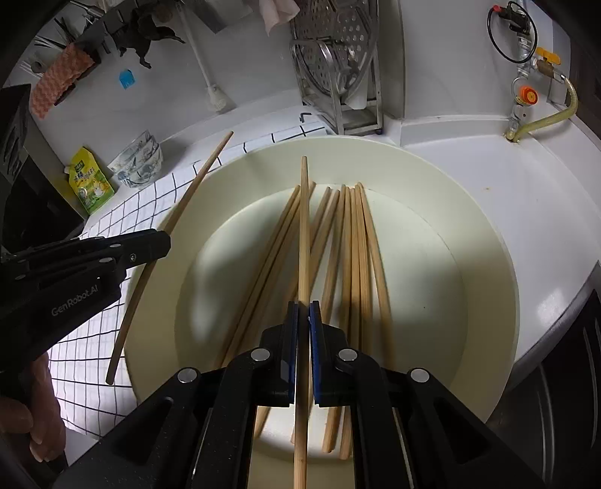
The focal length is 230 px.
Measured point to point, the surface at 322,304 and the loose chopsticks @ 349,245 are 2.3 inches apart.
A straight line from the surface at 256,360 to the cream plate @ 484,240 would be 6.5 inches long.
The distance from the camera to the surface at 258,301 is 7.4 inches.
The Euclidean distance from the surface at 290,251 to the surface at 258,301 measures 2.1 inches.
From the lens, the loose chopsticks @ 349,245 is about 7.8 inches away.
